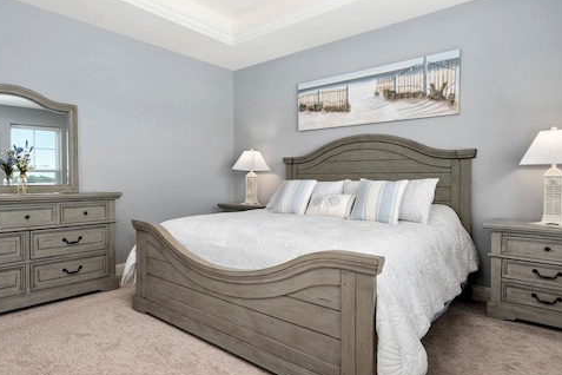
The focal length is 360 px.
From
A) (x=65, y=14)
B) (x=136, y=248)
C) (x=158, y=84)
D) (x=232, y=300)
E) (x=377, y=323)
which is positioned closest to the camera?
(x=377, y=323)

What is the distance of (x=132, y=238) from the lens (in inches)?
147

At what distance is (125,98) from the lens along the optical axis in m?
3.70

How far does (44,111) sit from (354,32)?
3.04 meters

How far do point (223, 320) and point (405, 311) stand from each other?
103 centimetres

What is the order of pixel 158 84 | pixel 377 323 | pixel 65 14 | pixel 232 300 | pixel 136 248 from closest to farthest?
pixel 377 323 < pixel 232 300 < pixel 136 248 < pixel 65 14 < pixel 158 84

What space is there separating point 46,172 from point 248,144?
96.1 inches

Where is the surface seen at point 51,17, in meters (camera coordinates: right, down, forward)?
(-2.05, -1.52, 3.12)

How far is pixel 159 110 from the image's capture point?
4.03 metres

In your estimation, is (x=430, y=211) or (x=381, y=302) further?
(x=430, y=211)

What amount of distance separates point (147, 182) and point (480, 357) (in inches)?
130

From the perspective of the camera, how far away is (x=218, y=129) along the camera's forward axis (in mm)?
4776

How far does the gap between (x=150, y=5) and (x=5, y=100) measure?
147 centimetres

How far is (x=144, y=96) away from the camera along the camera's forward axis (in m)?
3.88

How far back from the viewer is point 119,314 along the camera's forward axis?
262cm

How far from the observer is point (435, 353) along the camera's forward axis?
2.18 meters

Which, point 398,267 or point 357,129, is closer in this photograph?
point 398,267

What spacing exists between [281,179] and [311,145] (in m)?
0.58

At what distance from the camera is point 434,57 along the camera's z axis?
11.2 feet

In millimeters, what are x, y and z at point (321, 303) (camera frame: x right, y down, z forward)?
(175, 523, 1647)

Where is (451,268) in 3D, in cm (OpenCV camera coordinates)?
(109, 52, 245)

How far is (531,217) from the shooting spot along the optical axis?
299cm

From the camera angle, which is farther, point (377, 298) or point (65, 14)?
point (65, 14)
